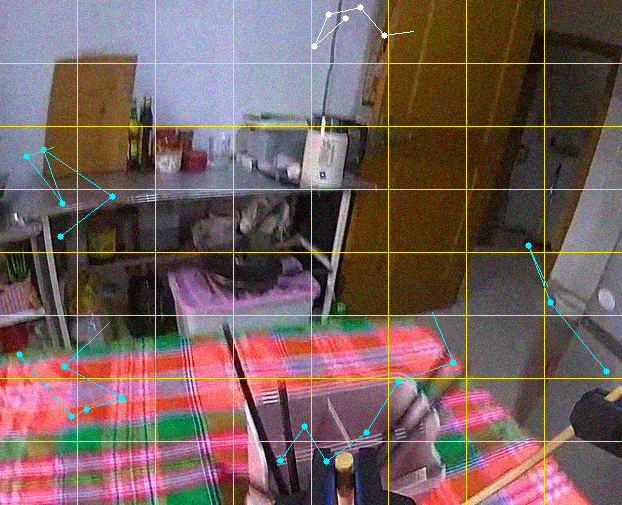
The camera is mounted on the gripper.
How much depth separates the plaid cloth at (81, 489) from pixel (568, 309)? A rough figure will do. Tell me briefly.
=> I'd say 2.12 m.
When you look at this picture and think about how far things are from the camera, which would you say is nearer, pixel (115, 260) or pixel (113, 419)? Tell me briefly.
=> Pixel (113, 419), by the look of it.
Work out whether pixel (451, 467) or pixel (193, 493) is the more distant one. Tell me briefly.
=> Pixel (451, 467), by depth.
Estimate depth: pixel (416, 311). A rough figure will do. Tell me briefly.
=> Somewhere near 2.15 m.
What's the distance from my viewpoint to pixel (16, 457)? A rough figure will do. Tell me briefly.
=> That's 0.34 m.
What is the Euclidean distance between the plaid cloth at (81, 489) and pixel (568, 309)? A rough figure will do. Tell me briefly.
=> Somewhere around 2.91 m.
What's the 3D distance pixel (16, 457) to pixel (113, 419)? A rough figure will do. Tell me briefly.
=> Estimated: 0.13 m.
